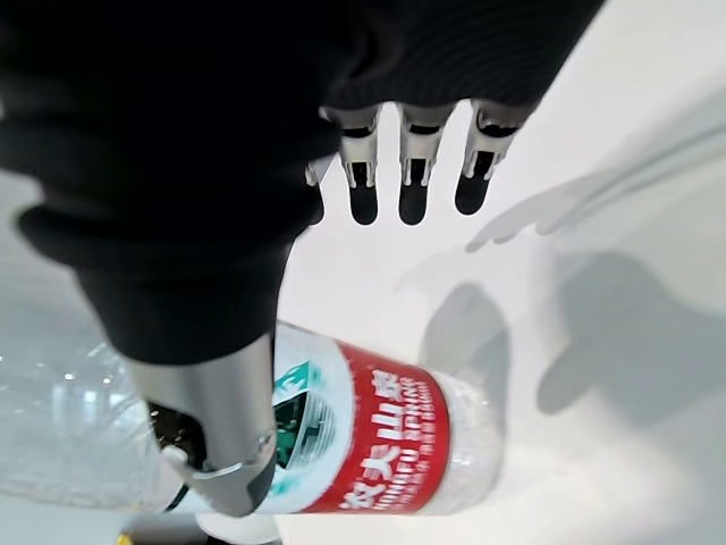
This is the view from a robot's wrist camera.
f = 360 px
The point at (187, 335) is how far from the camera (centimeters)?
The camera sees the point at (187, 335) at a depth of 5.7 centimeters.
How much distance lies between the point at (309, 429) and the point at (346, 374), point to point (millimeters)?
Measured in 3D, the distance from the point at (309, 429) to the point at (346, 374) is 23 millimeters.
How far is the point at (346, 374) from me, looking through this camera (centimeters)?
From the viewpoint of this photo, the point at (346, 374) is 12.8 centimeters away.
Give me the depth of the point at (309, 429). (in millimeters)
The point at (309, 429) lies at roughly 114 millimeters from the camera.
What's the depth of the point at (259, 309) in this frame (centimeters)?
The depth of the point at (259, 309) is 6.4 centimeters.
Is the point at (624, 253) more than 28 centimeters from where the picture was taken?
no
